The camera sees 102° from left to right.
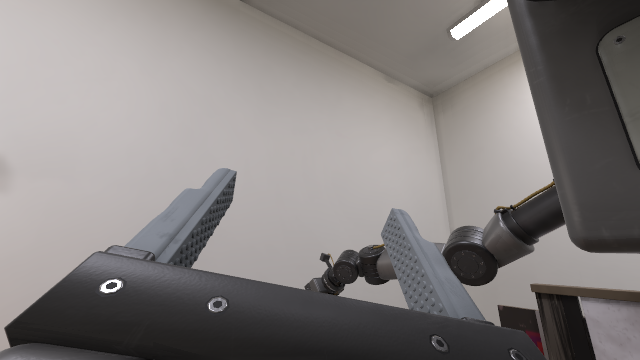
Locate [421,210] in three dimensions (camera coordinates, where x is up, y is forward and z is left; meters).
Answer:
(-0.204, 1.729, -0.678)

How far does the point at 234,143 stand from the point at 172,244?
111.5cm

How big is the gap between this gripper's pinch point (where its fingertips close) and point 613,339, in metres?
0.82

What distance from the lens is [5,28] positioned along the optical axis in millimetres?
815

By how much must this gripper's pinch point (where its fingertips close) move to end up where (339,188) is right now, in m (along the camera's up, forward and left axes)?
(-0.031, 1.241, -0.109)

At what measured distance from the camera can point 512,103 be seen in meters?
1.63

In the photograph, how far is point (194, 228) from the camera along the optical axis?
9.3cm

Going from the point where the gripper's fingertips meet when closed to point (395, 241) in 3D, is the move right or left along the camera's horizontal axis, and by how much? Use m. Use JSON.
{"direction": "right", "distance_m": 0.044}

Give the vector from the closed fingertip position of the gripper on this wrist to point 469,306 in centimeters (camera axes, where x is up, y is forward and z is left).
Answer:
(-3.1, -6.0, -5.7)

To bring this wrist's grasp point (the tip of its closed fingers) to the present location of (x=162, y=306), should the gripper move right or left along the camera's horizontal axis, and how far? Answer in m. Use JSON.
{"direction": "left", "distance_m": 0.027}

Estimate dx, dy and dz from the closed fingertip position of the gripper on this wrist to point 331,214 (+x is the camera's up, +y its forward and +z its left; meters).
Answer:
(-0.162, 1.172, -0.063)

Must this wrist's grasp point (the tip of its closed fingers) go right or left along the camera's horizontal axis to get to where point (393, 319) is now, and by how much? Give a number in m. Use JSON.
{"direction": "right", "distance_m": 0.022}

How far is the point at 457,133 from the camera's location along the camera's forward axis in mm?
1913

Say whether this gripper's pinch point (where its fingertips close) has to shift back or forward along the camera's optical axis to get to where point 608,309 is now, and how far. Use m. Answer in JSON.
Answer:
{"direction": "forward", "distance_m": 0.417}

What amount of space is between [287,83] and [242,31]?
1.067 ft

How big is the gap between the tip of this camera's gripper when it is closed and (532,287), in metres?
0.81

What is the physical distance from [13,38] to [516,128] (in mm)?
2316

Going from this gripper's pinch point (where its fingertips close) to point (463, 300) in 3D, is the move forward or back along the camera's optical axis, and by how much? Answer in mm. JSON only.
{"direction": "back", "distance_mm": 58}

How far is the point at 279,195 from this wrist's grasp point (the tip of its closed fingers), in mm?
1056

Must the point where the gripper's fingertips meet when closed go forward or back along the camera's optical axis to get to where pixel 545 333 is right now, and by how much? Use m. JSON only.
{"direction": "forward", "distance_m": 0.506}
